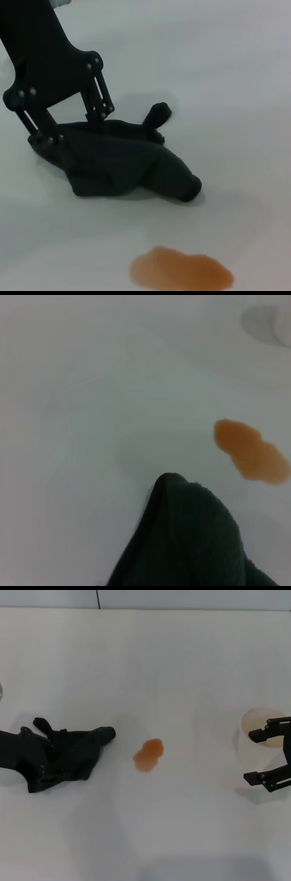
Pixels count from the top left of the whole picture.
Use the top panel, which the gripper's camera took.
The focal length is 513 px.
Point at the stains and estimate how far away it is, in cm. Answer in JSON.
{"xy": [181, 273], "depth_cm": 33.8}
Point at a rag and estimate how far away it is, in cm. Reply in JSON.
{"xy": [126, 167], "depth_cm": 38.3}
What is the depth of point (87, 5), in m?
0.70
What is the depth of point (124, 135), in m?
0.44
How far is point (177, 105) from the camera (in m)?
0.50
